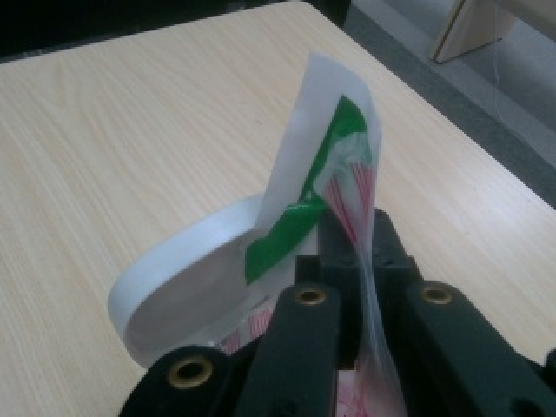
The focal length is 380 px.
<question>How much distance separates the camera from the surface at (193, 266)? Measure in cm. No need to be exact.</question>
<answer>11 centimetres</answer>
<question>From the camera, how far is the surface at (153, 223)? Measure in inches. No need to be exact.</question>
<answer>13 inches</answer>
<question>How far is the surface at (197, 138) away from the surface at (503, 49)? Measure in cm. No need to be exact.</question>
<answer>182 centimetres</answer>
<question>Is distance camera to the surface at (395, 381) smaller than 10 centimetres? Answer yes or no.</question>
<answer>Yes</answer>
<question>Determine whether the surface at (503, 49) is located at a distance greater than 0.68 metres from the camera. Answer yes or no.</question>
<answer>Yes</answer>
